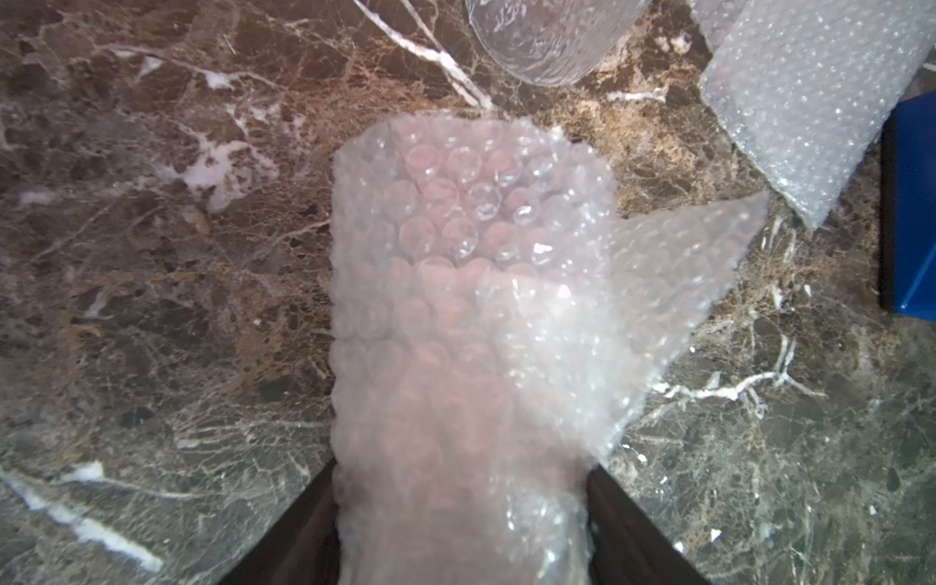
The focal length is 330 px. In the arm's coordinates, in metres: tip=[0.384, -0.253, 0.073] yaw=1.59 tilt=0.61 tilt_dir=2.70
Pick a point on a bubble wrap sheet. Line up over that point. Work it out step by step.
Bubble wrap sheet: pixel (814, 66)
Where the gripper would land: (422, 410)
Error right in the picture ≈ 0.258 m
Error up in the picture ≈ 0.193 m
Picture right, in the arm's axes = (cos(yaw), sin(yaw)) = (cos(1.59), sin(1.59)) = (-0.019, 1.000)
Picture up, in the arm's axes = (-sin(yaw), cos(yaw)) = (-1.000, -0.019)
Move = error right × picture right + error up × picture up = 0.258 × (-0.019, 1.000) + 0.193 × (-1.000, -0.019) = (-0.198, 0.254) m
Goal = tip + move = (0.384, -0.253) + (-0.198, 0.254) = (0.186, 0.001) m
Length of the move = √((-0.198)² + 0.254²) = 0.322 m
Lined up before moving (within 0.02 m)? 0.322 ≥ 0.02, so no
